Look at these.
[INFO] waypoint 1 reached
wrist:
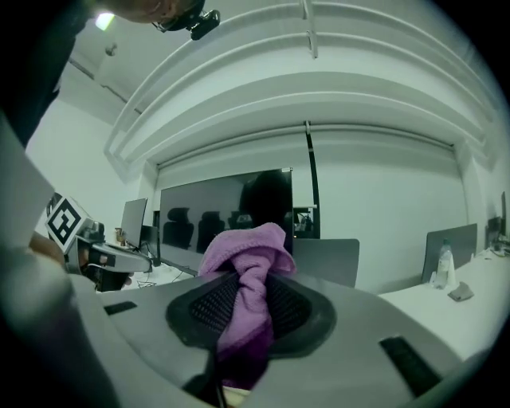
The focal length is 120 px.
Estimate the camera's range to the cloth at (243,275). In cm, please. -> 9.3 cm
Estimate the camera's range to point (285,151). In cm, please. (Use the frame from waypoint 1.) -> 77.9 cm
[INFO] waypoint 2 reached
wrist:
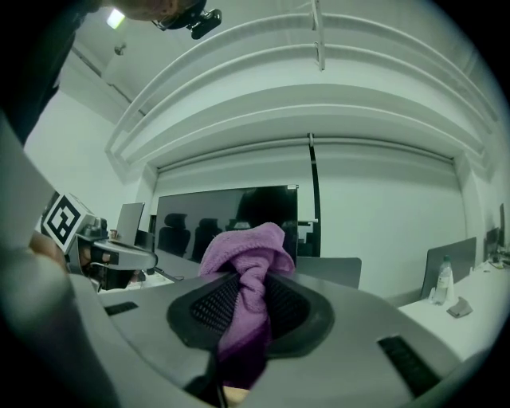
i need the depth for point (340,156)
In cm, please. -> 68.6 cm
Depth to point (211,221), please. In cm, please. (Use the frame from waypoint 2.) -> 36.5 cm
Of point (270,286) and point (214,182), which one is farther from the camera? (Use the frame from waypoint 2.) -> point (214,182)
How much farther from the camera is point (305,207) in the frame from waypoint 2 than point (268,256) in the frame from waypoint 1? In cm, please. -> 59.7 cm
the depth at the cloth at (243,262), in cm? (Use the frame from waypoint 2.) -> 9.5 cm
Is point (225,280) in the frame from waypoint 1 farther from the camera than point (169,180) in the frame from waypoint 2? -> no
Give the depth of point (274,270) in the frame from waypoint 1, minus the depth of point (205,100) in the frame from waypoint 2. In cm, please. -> -67.6 cm
